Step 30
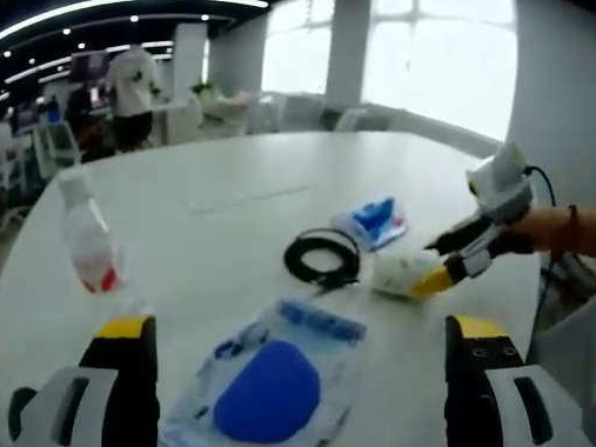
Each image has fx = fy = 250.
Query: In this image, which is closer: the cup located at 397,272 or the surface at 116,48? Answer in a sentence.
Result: Of the cup located at 397,272 and the surface at 116,48, the shallower in depth is the cup located at 397,272.
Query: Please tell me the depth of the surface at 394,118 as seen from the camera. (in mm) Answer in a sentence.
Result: The estimated depth of the surface at 394,118 from the camera is 2353mm.
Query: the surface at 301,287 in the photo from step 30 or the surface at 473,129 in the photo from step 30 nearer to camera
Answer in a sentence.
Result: From the camera's viewpoint, the closer of the surface at 301,287 in the photo from step 30 and the surface at 473,129 in the photo from step 30 is the surface at 301,287 in the photo from step 30.
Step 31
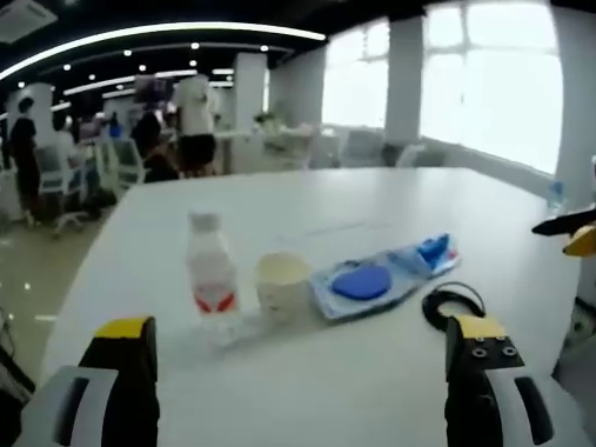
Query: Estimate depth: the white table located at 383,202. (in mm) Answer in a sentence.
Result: The distance between the camera and the white table located at 383,202 comes out to 807mm.
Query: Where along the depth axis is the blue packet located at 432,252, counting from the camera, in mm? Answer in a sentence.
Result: The blue packet located at 432,252 lies at roughly 458mm from the camera.
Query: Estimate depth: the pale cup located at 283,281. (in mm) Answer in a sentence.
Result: In this image, the depth of the pale cup located at 283,281 is roughly 313mm.
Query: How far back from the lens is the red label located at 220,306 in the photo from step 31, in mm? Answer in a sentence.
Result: The red label located at 220,306 in the photo from step 31 lies at roughly 266mm from the camera.
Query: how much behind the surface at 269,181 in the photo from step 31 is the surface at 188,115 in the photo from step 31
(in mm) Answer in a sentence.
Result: Subtracting the depth of the surface at 269,181 in the photo from step 31 from that of the surface at 188,115 in the photo from step 31 gives 1192mm.
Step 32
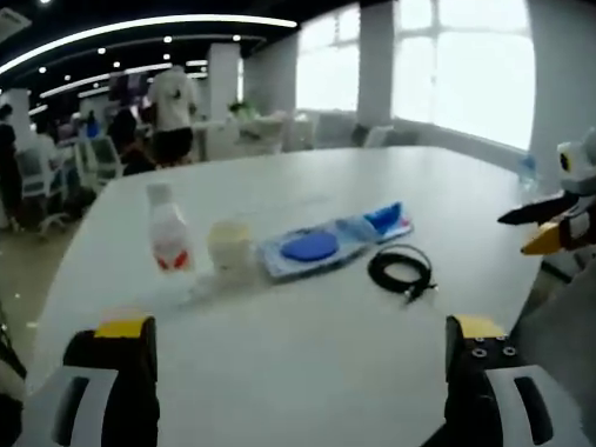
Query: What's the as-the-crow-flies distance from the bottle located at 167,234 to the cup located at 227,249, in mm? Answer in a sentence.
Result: The bottle located at 167,234 and the cup located at 227,249 sit about 86mm from each other.
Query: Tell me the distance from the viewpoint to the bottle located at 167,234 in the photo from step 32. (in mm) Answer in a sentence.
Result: The distance between the camera and the bottle located at 167,234 in the photo from step 32 comes out to 300mm.
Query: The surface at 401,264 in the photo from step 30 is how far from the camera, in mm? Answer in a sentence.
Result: The surface at 401,264 in the photo from step 30 has a depth from the camera of 285mm.
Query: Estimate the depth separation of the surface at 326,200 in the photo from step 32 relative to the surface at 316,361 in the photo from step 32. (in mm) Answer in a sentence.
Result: Behind the surface at 316,361 in the photo from step 32, at a greater camera distance, sits the surface at 326,200 in the photo from step 32, by 431mm.
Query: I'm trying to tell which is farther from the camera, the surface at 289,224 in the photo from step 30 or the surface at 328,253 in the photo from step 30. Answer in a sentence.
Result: From the camera's viewpoint, the farther of the surface at 289,224 in the photo from step 30 and the surface at 328,253 in the photo from step 30 is the surface at 289,224 in the photo from step 30.
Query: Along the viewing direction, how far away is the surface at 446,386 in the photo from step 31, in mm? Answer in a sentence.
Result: The depth of the surface at 446,386 in the photo from step 31 is 212mm.
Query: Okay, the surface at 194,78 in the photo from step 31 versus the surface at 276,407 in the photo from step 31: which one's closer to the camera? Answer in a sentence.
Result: Of the surface at 194,78 in the photo from step 31 and the surface at 276,407 in the photo from step 31, the shallower in depth is the surface at 276,407 in the photo from step 31.
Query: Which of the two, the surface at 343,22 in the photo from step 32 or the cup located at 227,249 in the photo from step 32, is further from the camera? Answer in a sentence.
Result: Given the surface at 343,22 in the photo from step 32 and the cup located at 227,249 in the photo from step 32, the farther one from the lens is the surface at 343,22 in the photo from step 32.
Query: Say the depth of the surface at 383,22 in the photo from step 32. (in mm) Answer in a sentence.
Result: The surface at 383,22 in the photo from step 32 sits 2239mm from the camera.
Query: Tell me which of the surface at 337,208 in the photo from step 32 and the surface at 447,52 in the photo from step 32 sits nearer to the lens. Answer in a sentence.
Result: Between the surface at 337,208 in the photo from step 32 and the surface at 447,52 in the photo from step 32, the one that comes first in depth is the surface at 337,208 in the photo from step 32.
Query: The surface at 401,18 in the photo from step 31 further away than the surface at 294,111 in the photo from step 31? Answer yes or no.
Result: No.
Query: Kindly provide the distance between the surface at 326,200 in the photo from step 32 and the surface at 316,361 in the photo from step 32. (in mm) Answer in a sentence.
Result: Taking depth into account, the surface at 326,200 in the photo from step 32 and the surface at 316,361 in the photo from step 32 are 487mm apart.
